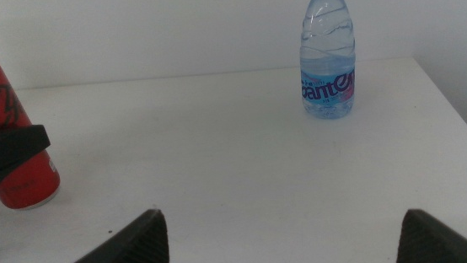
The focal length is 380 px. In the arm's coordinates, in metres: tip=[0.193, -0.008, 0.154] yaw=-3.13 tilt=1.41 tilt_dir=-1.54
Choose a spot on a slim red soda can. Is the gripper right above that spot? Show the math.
Slim red soda can: at (28, 188)
Where the gripper would land: below the image
Gap right in the image: about -0.243 m
Gap up in the image: about 0.203 m
Image right, in the arm's axes = (cos(yaw), sin(yaw)) = (cos(-3.13), sin(-3.13)) = (-1.000, -0.012)
Image up, in the arm's axes = (-sin(yaw), cos(yaw)) = (0.012, -1.000)
Move = gap right * image right + gap up * image up = -0.243 * (-1.000, -0.012) + 0.203 * (0.012, -1.000) = (0.245, -0.200) m
Target = tip + move = (0.193, -0.008) + (0.245, -0.200) = (0.438, -0.208) m
Distance to move = sqrt(0.245^2 + (-0.200)^2) = 0.316 m
Lined up (within 0.02 m)? 0.316 >= 0.02, so no
